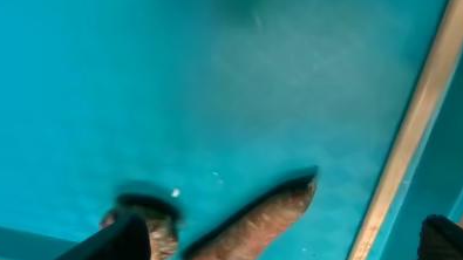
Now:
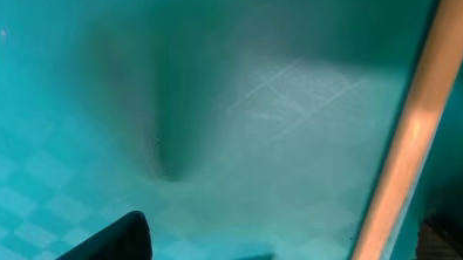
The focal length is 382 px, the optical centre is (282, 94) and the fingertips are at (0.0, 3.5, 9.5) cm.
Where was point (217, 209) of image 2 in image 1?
[270, 120]
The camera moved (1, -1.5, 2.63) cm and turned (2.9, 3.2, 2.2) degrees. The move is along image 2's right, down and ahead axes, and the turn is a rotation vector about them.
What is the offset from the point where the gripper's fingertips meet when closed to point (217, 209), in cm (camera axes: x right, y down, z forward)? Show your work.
Match in image 1: (270, 120)
Lens distortion: small
Corrected for the turn = (270, 120) rotated by (-2.9, -3.2, -2.2) degrees = (250, 140)
Disparity in y = 140 - 209 = -69 px
Pixels from centre = 140 - 94 = 46 px
Depth = (focal length * move down - pixels from centre * move ahead) / disparity = (382 * (-1.5) - 46 * 2.63) / (-69) = (-573 - 120.98) / (-69) = -693.98 / (-69) = 10.1 cm
Right of the camera = (x - centre x) * depth / focal length = (217 - 282) * 10.1 / 382 = -1.7 cm
Down from the camera = (y - centre y) * depth / focal length = (209 - 94) * 10.1 / 382 = 3.0 cm
From the fingertips = (right, down, depth) - fingertips = (-1.7, 3.0, 10.1) - (0.0, 3.5, 9.5) = (-1.7, -0.5, 0.6) cm
Would closing now pinch that exact spot? maybe
